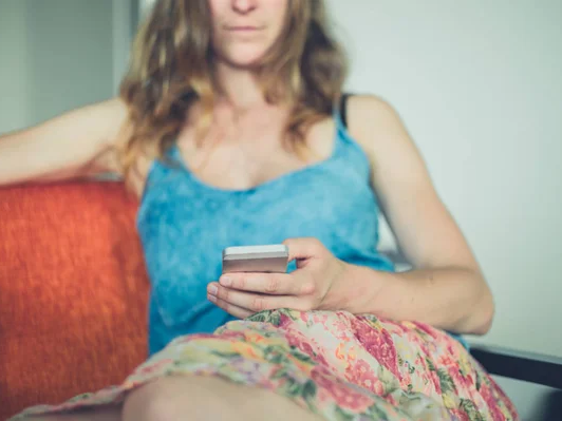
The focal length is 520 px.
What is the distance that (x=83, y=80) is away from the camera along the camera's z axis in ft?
4.95

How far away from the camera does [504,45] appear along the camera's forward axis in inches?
50.4

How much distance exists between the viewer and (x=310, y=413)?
390 millimetres

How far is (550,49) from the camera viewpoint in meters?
1.23

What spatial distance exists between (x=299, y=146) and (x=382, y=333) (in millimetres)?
427

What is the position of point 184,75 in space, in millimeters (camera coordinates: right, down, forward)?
(-201, -282, 1090)

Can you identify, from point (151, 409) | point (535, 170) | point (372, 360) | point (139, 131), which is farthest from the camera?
point (535, 170)

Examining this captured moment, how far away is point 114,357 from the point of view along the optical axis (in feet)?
3.05

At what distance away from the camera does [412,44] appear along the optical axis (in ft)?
4.51

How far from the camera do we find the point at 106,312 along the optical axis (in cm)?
93

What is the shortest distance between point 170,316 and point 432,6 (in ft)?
3.38

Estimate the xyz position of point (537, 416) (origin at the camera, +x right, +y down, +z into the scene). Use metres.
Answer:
(0.56, 0.45, 1.14)

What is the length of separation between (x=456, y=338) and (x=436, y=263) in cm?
12

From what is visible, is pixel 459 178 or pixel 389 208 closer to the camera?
pixel 389 208

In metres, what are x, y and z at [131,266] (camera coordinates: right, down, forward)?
(-0.28, 0.11, 0.99)

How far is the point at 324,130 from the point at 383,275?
36cm

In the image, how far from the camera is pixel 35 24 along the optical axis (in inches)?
53.7

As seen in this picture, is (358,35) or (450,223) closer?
(450,223)

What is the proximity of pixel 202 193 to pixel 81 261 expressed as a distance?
25 centimetres

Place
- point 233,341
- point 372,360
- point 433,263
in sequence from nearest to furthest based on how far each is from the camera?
point 233,341 < point 372,360 < point 433,263

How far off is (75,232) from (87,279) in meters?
0.09

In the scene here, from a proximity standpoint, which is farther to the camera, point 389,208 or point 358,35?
point 358,35

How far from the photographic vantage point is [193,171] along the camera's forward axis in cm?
96
